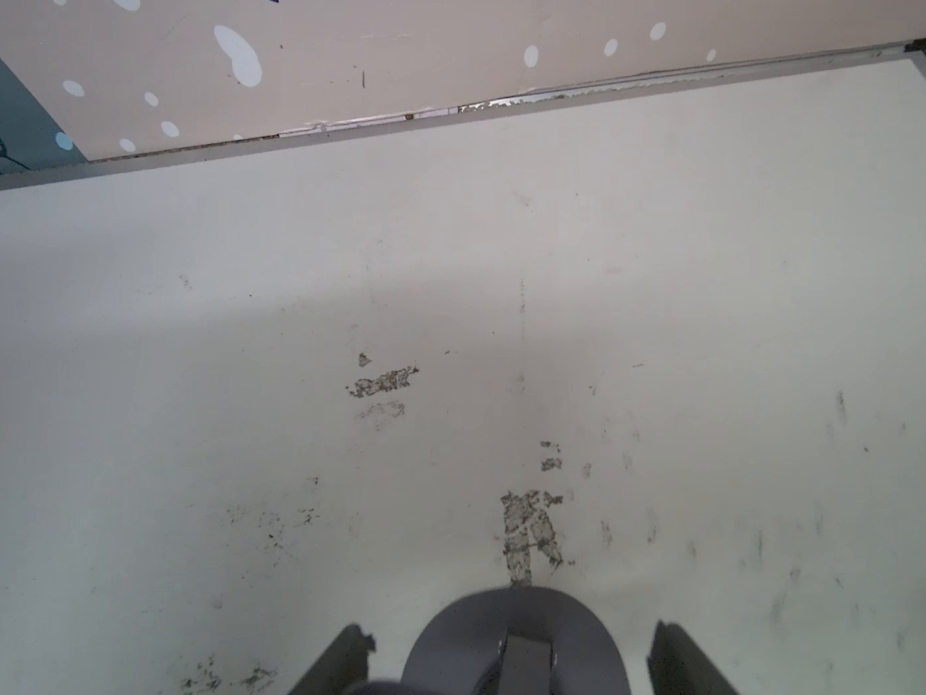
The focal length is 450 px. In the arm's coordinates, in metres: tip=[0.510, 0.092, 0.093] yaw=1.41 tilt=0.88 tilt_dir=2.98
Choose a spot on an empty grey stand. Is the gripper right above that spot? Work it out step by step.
Empty grey stand: at (520, 620)
Going straight down, the gripper lands at: (512, 630)
Error right in the picture ≈ 0.003 m
Error up in the picture ≈ 0.002 m
Picture right, in the arm's axes = (cos(yaw), sin(yaw)) = (cos(1.41), sin(1.41)) = (0.160, 0.987)
Picture up, in the arm's axes = (-sin(yaw), cos(yaw)) = (-0.987, 0.160)
Move = error right · picture right + error up · picture up = 0.003 · (0.160, 0.987) + 0.002 · (-0.987, 0.160) = (-0.001, 0.003) m
New position = tip + move = (0.510, 0.092) + (-0.001, 0.003) = (0.509, 0.095) m
Length of the move = √((-0.001)² + 0.003²) = 0.003 m
Lined up (within 0.02 m)? 0.003 < 0.02, so yes
